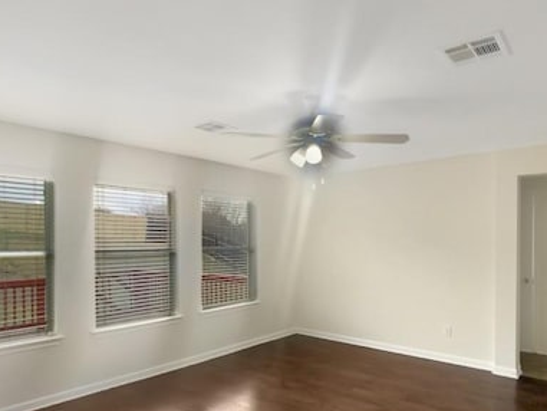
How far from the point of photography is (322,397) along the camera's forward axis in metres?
3.86

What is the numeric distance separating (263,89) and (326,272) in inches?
156

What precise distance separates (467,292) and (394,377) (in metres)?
1.39

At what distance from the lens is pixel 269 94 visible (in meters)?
2.88

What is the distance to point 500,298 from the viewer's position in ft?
14.1

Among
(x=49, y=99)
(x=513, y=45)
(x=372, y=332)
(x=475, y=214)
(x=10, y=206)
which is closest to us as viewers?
(x=513, y=45)

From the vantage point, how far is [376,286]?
5.56 m

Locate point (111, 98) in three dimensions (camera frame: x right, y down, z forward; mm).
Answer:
(-1197, -796, 3110)

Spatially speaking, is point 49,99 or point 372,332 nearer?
point 49,99

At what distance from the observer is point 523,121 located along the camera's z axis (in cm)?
335

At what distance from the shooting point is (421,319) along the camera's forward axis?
5062 mm

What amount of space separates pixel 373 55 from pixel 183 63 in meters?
1.14

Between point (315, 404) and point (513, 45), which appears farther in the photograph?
point (315, 404)

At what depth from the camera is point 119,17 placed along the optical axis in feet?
6.51

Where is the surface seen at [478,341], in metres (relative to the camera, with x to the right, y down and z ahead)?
(2.50, 1.65, 4.53)

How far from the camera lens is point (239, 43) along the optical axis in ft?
7.15

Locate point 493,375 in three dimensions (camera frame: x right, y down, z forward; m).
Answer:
(2.52, 1.95, 4.23)

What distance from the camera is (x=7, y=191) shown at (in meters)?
3.82

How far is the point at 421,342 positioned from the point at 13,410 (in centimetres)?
449

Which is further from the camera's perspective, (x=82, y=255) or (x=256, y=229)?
(x=256, y=229)

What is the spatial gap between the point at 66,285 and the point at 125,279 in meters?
0.62

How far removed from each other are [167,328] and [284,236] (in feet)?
7.82

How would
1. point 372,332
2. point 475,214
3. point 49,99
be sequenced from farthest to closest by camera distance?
point 372,332 → point 475,214 → point 49,99
